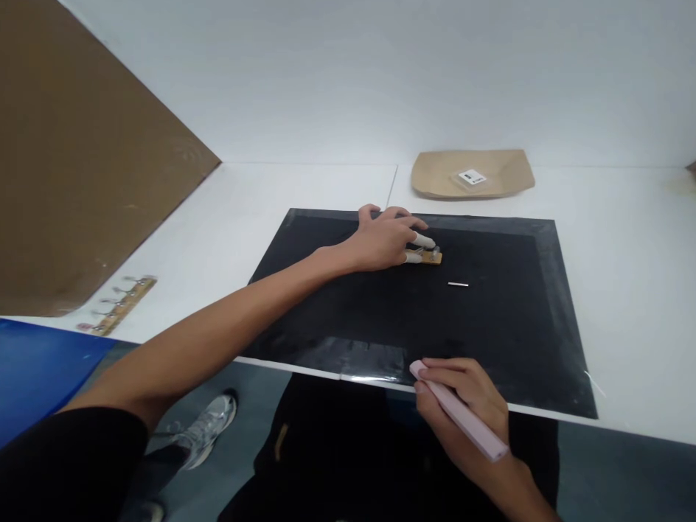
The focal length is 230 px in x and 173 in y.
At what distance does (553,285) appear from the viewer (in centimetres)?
27.6

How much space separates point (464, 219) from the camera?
359 millimetres

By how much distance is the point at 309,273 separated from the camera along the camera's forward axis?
23.6 cm

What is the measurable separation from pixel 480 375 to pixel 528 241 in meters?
0.254

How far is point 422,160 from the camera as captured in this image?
40.2 cm

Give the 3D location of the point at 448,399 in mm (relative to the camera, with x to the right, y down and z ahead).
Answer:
(89, 163, 198)

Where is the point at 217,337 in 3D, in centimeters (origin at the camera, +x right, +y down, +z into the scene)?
(-10.8, 8.5, 21.1)

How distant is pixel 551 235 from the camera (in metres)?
0.310

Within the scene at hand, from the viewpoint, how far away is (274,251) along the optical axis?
0.406 meters

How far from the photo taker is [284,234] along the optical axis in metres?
0.420

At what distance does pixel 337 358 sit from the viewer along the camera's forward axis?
0.293m

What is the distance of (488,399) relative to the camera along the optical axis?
7.34 inches

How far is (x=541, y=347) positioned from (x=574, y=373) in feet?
0.138

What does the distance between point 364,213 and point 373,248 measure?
0.253 feet

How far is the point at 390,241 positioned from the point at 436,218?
0.166 m

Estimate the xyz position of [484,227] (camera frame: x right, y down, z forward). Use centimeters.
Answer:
(21.5, -7.0, 34.3)

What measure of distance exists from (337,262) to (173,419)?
1.143 m
